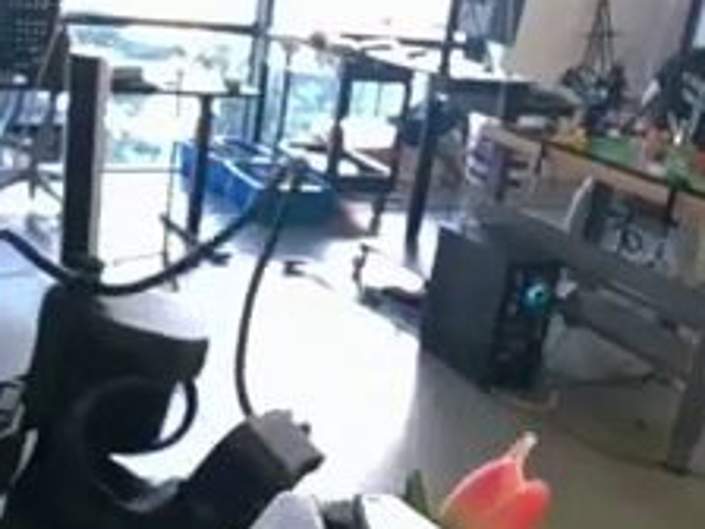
The image puts the surface at (99, 382) at a depth of 1.4 feet.
Between the surface at (341, 360) and the surface at (89, 357), the one lying at greater depth is the surface at (341, 360).
The camera is separated from the surface at (583, 455) by 10.5 feet.
The z-distance from the camera to the surface at (401, 347) is 12.6 feet.
